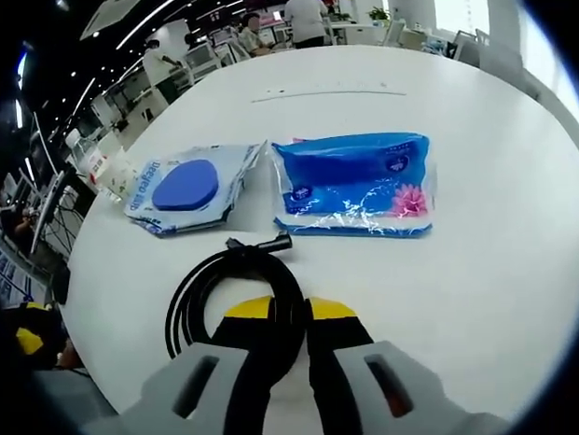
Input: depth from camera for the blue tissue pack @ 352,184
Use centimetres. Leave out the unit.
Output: 15.2
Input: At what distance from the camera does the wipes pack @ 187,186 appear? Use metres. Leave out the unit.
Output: 0.205
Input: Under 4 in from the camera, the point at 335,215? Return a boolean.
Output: false
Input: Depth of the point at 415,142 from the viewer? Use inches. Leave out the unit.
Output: 4.8
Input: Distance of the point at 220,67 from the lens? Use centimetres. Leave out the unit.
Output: 194.0
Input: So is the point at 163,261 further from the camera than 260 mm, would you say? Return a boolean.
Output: false
